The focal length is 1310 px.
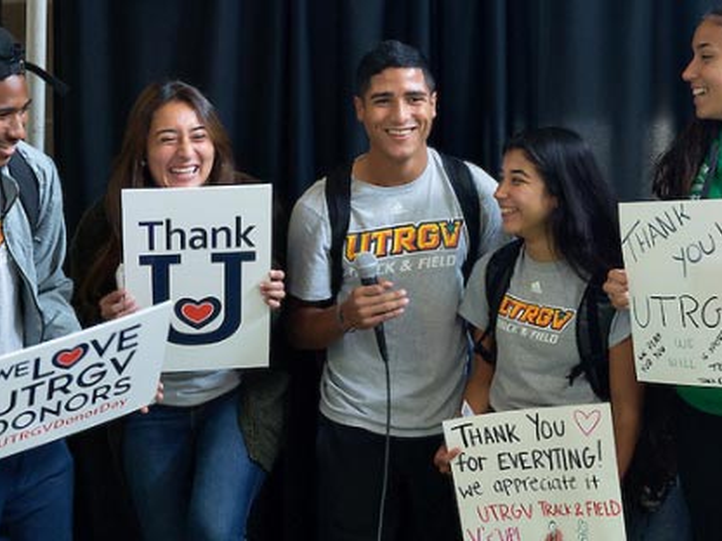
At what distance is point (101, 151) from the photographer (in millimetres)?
3319

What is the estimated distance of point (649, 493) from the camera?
9.32 ft

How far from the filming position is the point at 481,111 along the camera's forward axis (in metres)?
3.24

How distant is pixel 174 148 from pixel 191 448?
0.66m

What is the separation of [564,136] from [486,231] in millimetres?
276

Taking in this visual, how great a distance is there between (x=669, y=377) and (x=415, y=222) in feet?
2.08

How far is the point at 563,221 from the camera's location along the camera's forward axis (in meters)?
2.69

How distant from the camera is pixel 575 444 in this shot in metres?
2.63

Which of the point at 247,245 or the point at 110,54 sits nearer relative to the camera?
the point at 247,245

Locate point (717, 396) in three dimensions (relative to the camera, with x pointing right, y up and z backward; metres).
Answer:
(0.70, -0.25, -2.56)

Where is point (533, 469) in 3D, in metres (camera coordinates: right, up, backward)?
(0.35, -0.41, -2.68)

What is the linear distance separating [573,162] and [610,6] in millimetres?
630

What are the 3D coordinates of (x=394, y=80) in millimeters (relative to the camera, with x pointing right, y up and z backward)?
(73, 407, -2799)

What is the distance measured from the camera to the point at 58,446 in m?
2.72

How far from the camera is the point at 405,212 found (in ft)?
9.22

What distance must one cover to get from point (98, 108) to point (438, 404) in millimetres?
1186

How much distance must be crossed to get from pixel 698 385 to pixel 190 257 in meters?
1.07

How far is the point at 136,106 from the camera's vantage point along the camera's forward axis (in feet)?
9.49

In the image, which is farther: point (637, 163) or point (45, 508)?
point (637, 163)

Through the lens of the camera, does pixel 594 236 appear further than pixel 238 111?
No

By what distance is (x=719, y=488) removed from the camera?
8.43 ft
